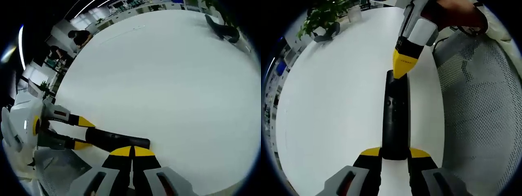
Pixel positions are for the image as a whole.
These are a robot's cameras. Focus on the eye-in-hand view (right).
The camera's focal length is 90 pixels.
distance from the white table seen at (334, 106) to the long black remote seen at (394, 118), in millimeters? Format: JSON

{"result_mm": 128}

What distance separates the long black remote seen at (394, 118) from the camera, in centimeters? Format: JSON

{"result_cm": 12.9}

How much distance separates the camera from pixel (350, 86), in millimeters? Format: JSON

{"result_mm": 160}

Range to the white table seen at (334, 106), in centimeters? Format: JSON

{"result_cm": 14.7}

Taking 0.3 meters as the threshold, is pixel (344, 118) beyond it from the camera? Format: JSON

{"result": false}

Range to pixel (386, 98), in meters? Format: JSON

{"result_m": 0.141}

